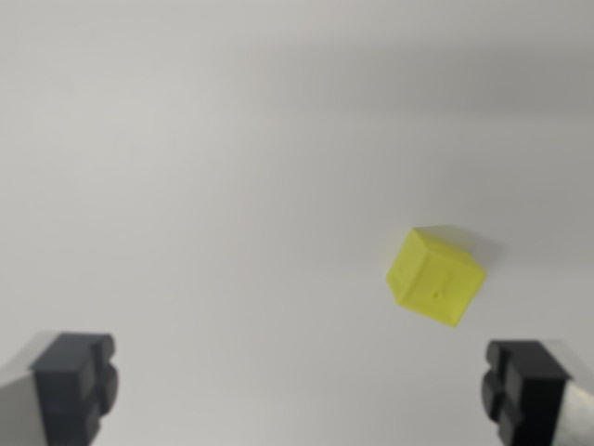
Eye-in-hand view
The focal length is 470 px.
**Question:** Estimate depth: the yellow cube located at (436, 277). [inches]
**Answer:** 14.9 in

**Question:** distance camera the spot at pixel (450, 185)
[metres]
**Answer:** 0.409 m

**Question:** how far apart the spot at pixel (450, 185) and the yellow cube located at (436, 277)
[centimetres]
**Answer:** 8.4 cm

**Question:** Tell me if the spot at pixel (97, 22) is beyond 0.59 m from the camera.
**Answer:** no

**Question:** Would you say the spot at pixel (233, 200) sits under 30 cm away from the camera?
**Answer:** no

